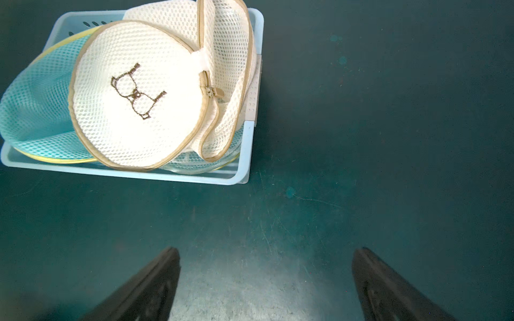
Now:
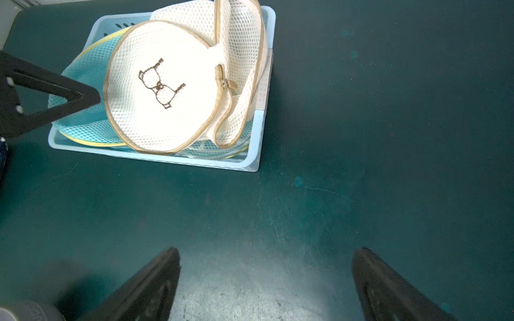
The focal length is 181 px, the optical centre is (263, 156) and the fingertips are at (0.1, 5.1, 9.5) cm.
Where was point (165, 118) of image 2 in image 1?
[143, 130]
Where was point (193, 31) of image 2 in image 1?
[173, 33]
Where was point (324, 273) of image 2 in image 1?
[319, 288]
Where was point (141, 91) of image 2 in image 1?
[114, 100]
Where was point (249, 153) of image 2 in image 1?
[239, 169]
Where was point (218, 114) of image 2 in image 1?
[204, 125]
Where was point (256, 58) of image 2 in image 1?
[243, 64]
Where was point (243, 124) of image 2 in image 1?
[232, 135]
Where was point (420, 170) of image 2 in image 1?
[412, 177]
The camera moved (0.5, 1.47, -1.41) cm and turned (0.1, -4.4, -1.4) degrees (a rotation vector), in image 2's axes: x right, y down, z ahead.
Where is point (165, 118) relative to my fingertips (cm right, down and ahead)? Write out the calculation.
Match in image 1: (143, 130)
Lens distortion: small, but non-square pixels can throw off triangulation
Estimated depth ~ 23.8 cm
Right of the camera ~ -13.0 cm
Down from the camera ~ -4.6 cm
Offset = (right, down, depth) - fingertips = (-13.0, -4.6, 23.8) - (0.1, 5.1, 9.5) = (-13.1, -9.7, 14.3) cm
Is that point where the fingertips would close? no
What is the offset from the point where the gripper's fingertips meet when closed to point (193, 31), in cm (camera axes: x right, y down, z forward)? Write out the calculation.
Match in image 1: (173, 33)
Lens distortion: small
With the camera's turn undone = (173, 33) rotated by (-0.1, 4.4, 1.4) degrees = (193, 36)
Parallax in y = 36 - 31 = 5 px, too small to triangulate
Estimated depth ~ 23.5 cm
Right of the camera ~ -9.2 cm
Down from the camera ~ -15.2 cm
Offset = (right, down, depth) - fingertips = (-9.2, -15.2, 23.5) - (0.1, 5.1, 9.5) = (-9.3, -20.3, 14.0) cm
Is that point where the fingertips would close? no
